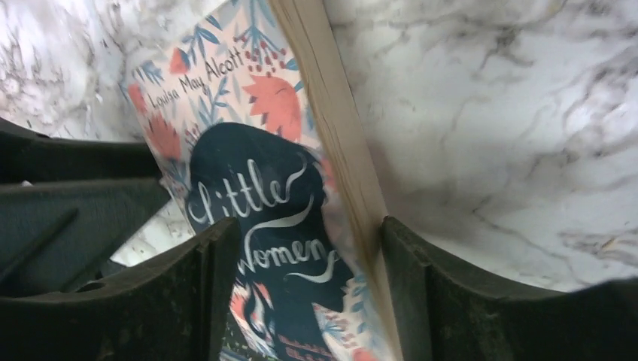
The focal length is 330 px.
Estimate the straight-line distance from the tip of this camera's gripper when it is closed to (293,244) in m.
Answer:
0.017

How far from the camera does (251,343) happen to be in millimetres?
222

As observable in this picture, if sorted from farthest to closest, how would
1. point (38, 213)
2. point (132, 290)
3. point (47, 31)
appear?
point (47, 31), point (38, 213), point (132, 290)

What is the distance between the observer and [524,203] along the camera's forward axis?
4.91 inches

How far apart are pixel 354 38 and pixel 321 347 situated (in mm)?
157

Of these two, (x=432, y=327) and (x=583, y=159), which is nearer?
(x=432, y=327)

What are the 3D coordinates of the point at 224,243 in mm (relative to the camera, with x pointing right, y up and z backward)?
(-36, -23, -122)

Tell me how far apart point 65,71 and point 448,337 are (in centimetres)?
30.8

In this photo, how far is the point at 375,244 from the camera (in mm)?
145

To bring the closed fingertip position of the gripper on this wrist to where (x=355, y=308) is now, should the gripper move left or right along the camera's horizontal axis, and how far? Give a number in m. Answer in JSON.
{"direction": "right", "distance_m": 0.022}

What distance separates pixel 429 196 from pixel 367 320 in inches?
2.56

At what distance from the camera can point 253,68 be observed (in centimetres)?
13.1

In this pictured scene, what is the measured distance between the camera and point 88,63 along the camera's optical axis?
227 millimetres

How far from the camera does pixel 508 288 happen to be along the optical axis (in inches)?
2.59

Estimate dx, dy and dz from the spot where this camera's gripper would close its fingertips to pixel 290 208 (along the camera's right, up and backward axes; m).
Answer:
(-0.009, 0.007, -0.001)

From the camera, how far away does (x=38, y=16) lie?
0.233 m

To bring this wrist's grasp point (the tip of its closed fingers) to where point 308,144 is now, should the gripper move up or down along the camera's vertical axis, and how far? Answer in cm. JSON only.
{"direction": "up", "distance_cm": 3.4}

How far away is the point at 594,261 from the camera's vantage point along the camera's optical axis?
0.396ft

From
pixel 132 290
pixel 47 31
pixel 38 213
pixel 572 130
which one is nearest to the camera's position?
pixel 132 290

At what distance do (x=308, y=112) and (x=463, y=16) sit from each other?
6.3 cm

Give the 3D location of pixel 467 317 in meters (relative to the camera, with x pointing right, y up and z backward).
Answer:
(0.027, -0.025, -0.060)

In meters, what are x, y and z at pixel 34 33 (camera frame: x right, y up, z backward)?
(-0.216, 0.113, -0.245)

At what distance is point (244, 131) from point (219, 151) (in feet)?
0.071

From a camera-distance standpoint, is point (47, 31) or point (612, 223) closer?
point (612, 223)

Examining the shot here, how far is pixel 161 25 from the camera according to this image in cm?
17.9

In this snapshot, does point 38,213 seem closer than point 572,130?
No

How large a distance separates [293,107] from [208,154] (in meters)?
0.060
